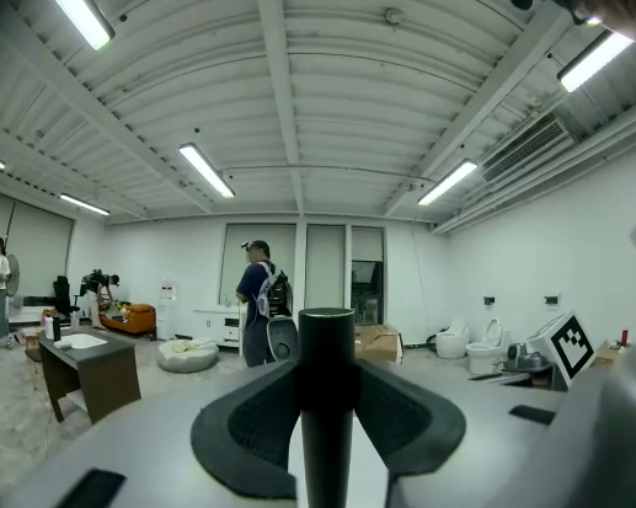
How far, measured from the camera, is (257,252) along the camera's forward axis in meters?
1.846

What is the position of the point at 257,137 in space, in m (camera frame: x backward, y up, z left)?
(-1.989, 1.400, 0.718)

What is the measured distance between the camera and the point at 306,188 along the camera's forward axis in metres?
3.213

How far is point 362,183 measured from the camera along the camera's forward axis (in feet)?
9.660

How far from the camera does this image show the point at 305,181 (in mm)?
2975

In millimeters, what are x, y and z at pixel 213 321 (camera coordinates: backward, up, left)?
(-2920, -1173, 1871)

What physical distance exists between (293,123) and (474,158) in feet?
7.487

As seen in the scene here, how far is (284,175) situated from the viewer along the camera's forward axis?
2777 millimetres

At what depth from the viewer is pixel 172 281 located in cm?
343.0

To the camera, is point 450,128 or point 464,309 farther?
point 464,309

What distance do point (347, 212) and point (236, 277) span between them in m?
2.650

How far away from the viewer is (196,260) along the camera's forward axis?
3.577m

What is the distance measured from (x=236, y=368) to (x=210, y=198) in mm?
3174

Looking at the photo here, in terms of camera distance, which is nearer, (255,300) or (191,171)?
(255,300)

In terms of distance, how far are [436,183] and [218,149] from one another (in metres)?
2.902

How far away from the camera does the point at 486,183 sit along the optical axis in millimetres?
2160

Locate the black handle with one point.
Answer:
(325,436)

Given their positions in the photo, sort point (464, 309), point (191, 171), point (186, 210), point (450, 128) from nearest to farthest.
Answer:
1. point (450, 128)
2. point (191, 171)
3. point (464, 309)
4. point (186, 210)
